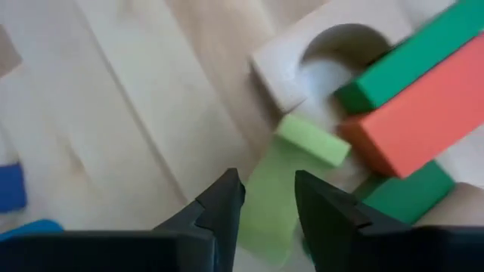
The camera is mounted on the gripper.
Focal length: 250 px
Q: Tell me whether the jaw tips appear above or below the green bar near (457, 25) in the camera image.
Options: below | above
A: below
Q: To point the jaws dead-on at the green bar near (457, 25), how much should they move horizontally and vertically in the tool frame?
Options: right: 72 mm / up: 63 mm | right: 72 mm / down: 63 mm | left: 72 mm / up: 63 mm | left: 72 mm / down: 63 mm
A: right: 72 mm / up: 63 mm
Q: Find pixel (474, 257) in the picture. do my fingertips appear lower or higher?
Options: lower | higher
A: higher
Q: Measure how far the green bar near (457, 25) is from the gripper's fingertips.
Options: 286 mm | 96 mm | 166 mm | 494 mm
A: 96 mm
